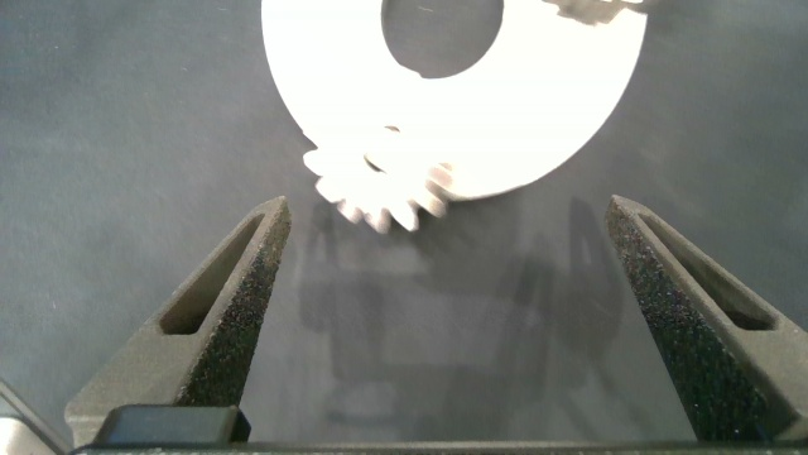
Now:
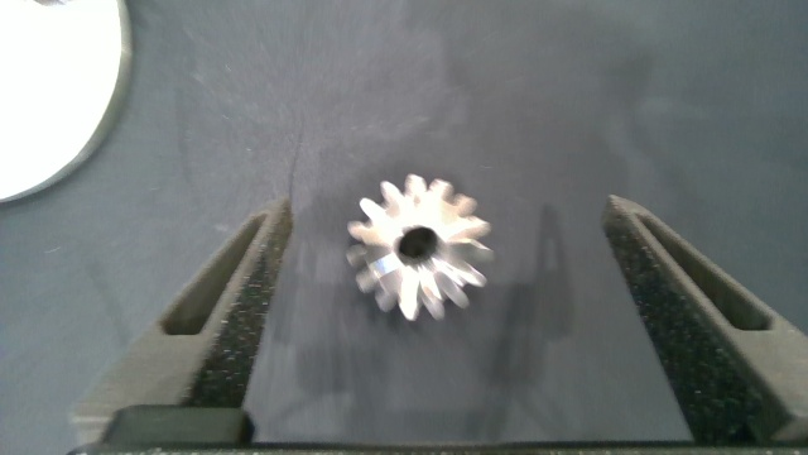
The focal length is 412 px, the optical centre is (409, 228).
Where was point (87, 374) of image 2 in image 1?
[406, 384]
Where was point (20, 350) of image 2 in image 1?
[360, 337]
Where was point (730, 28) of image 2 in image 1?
out of view
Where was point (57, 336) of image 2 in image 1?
[396, 340]
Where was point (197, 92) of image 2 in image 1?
[644, 173]
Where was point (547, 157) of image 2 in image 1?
out of view
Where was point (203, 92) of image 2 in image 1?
[651, 175]
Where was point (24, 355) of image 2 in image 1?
[361, 343]
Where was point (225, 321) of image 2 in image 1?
on the gripper
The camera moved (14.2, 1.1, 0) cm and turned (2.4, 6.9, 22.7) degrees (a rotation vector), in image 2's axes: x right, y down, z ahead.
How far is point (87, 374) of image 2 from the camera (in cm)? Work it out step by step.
Same point in image 1: (406, 384)
Lens distortion: small
Corrected for the turn = (406, 384) rotated by (-2.4, -6.9, -22.7) degrees = (422, 402)
Parallax in x = 422 - 87 = 335 px
Pixels from centre = 422 - 409 = 13 px
Depth = (focal length * move right - pixels from centre * move ahead) / parallax = (412 * 14.2 - 13 * 0) / 335 = (5850.4 - 0) / 335 = 5850.4 / 335 = 17.5 cm
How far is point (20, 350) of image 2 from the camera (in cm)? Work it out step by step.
Same point in image 1: (360, 337)
Lens distortion: small
Corrected for the turn = (360, 337) rotated by (-2.4, -6.9, -22.7) degrees = (360, 378)
Parallax in x = 360 - 20 = 340 px
Pixels from centre = 360 - 409 = -49 px
Depth = (focal length * move right - pixels from centre * move ahead) / parallax = (412 * 14.2 - (-49) * 0) / 340 = (5850.4 - 0) / 340 = 5850.4 / 340 = 17.2 cm
